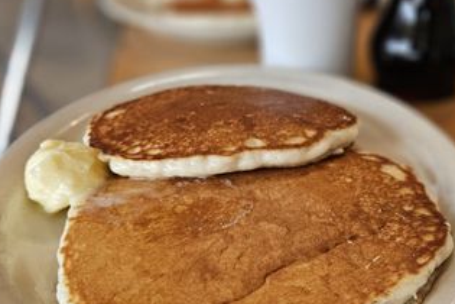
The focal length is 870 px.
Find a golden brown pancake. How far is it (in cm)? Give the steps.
Location: (249, 262)
Edge pixels: (58, 288), (448, 233)
Size in the image = √((448 − 58)² + (288 − 233)²) = 394 px
Actual size ≈ 19.4 cm
Depth = focal length × actual size ÷ size in the image = 870 × 19.4 ÷ 394 = 42.8 cm
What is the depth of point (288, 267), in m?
0.426
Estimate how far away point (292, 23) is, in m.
0.643
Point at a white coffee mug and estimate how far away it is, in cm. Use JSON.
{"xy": [305, 2], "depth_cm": 63.4}
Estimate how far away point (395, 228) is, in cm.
45.1
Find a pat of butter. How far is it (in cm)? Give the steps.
Location: (62, 174)
Edge pixels: (25, 186), (103, 162)
Size in the image = √((103 − 25)² + (186 − 162)²) = 82 px
Actual size ≈ 4.4 cm
Depth = focal length × actual size ÷ size in the image = 870 × 4.4 ÷ 82 = 46.7 cm
